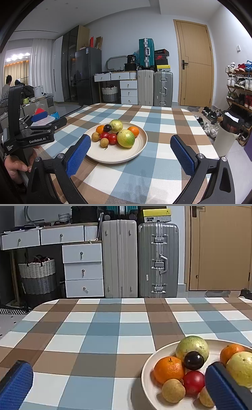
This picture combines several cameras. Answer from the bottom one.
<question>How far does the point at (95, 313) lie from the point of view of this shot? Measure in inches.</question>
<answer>20.5</answer>
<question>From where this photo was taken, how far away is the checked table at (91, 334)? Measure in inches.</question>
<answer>16.1</answer>
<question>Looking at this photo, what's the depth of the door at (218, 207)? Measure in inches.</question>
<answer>80.4</answer>
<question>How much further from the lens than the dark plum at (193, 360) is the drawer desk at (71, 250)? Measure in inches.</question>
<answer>57.3</answer>
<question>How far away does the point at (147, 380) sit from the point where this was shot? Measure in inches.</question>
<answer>9.9</answer>
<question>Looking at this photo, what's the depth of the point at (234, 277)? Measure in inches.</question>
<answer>92.4</answer>
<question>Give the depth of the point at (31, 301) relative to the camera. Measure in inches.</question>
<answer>72.1</answer>
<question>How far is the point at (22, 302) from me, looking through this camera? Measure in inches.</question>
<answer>75.6</answer>
